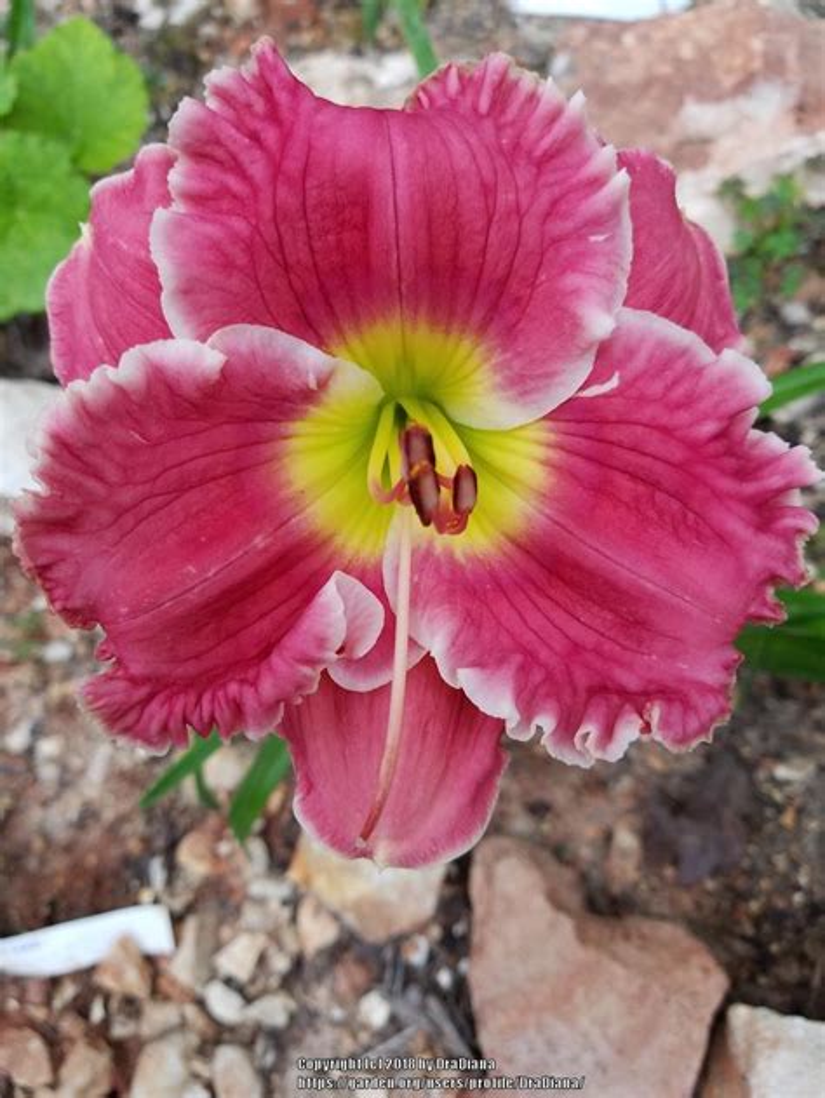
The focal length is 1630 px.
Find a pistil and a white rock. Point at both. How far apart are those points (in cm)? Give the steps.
Pistil: pixel (397, 682), depth ≈ 29.1 cm
White rock: pixel (368, 891), depth ≈ 41.8 cm
Difference across the image ≈ 6.5 cm
Depth difference = 41.8 − 29.1 = 12.7 cm
Distance = √(difference across the image² + depth difference²) = √(6.5² + 12.7²) = 14.3 cm
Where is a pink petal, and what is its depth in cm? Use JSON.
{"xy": [402, 223], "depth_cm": 27.4}
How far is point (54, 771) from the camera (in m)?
0.453
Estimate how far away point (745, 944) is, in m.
0.407
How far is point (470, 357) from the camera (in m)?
0.295
